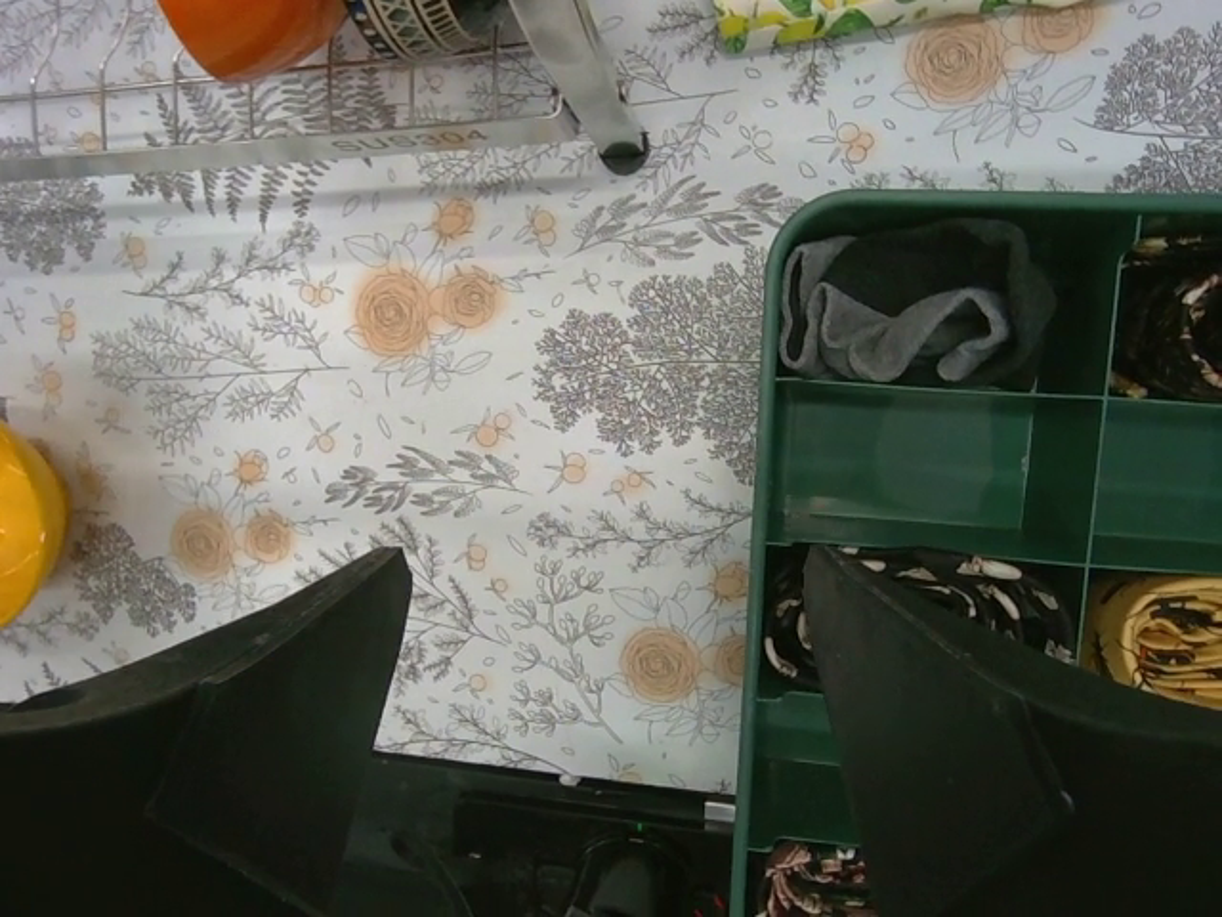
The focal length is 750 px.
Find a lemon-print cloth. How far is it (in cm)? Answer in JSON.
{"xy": [799, 27], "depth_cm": 30.9}
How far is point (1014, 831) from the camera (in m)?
0.071
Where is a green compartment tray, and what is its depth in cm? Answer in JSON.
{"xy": [1066, 478], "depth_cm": 28.5}
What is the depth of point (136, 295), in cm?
40.2
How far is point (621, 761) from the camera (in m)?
0.382
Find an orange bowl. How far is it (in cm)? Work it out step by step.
Pixel: (243, 39)
Edges: (180, 41), (327, 41)
Apparent size = 327 - 180 = 147 px
True size ~ 5.5 cm
Distance from the camera = focal length * true size / apparent size = 750 * 5.5 / 147 = 28.1 cm
